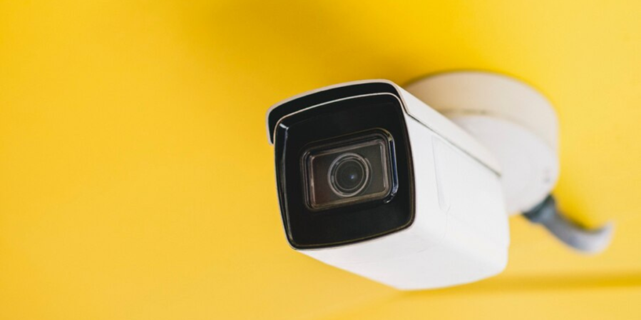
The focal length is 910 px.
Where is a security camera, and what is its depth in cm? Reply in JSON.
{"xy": [395, 185], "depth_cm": 56.0}
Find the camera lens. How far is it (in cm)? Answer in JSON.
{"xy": [348, 175], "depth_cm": 57.8}
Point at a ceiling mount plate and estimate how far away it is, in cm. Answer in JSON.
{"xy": [501, 128], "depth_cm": 71.8}
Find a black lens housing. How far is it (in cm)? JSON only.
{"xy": [338, 129], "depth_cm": 58.0}
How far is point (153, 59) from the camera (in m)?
0.657
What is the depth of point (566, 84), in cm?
72.3
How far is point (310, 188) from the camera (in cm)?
58.5
